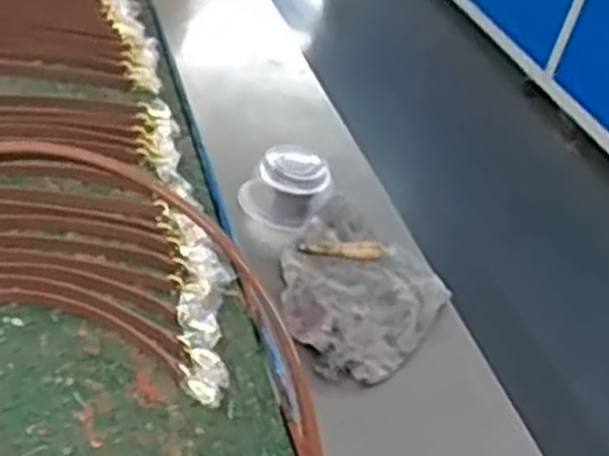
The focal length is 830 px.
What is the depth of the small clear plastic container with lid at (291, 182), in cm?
97.4
